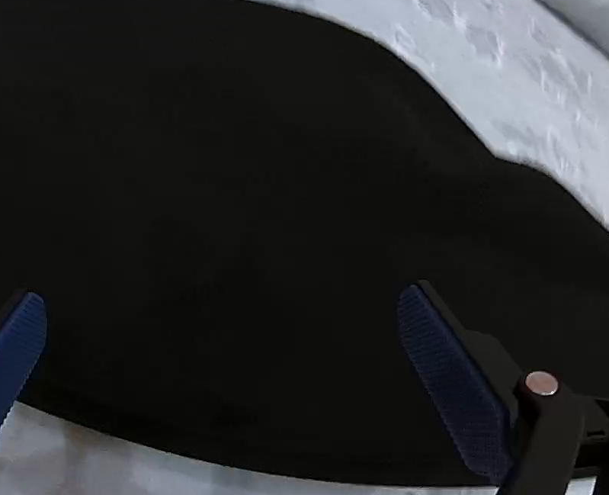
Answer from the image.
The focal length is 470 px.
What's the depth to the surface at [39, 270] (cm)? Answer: 13.7 cm
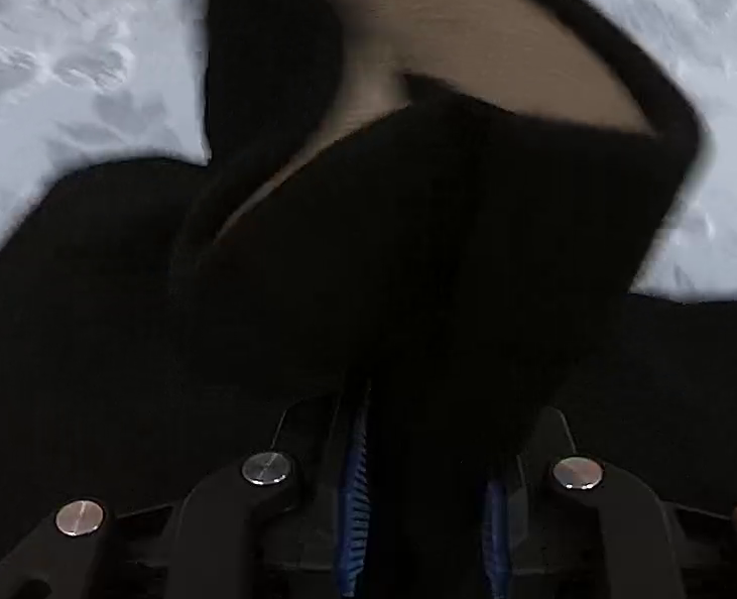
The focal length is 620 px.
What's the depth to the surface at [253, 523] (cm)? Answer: 7.4 cm
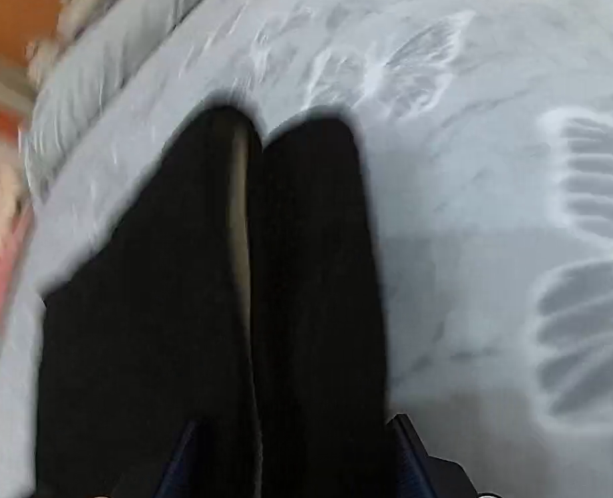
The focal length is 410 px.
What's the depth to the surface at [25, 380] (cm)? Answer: 48.1 cm
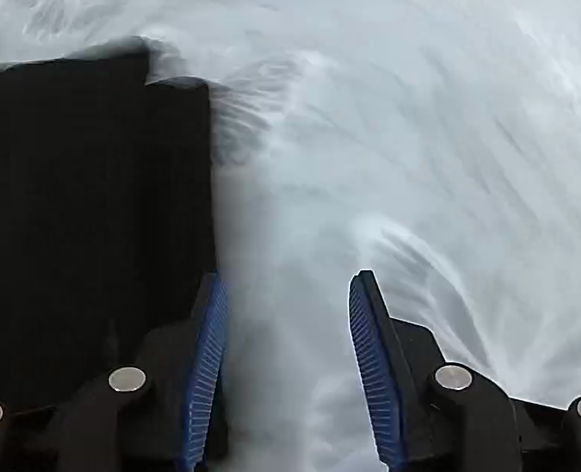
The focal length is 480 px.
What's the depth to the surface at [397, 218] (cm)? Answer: 20.3 cm
